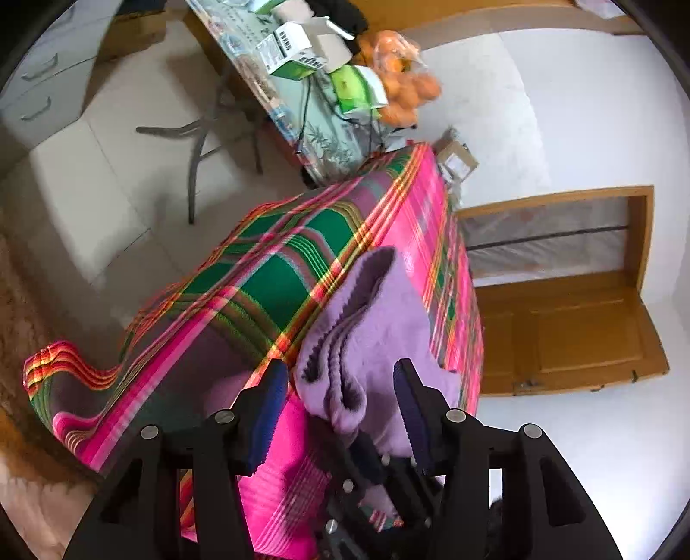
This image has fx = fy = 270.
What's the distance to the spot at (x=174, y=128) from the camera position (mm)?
617
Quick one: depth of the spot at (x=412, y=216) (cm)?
35.4
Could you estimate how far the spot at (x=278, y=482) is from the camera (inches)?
5.2
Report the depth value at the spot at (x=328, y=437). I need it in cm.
14.6
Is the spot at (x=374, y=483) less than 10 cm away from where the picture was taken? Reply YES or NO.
NO
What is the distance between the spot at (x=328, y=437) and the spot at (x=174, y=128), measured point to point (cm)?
97.1
